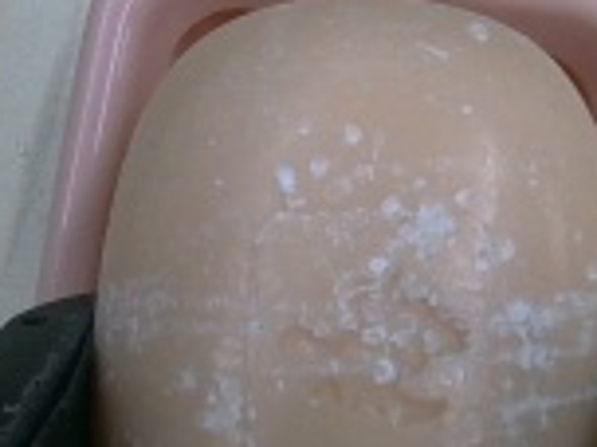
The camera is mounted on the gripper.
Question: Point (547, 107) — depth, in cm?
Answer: approx. 8.4 centimeters

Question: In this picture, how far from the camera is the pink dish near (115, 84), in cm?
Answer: approx. 12.3 centimeters

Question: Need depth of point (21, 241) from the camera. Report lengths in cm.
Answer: approx. 15.3 centimeters

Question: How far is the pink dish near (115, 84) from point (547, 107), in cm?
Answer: approx. 6.4 centimeters

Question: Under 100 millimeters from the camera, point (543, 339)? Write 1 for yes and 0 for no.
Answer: 1

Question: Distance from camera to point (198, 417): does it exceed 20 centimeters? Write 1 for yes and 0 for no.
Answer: 0

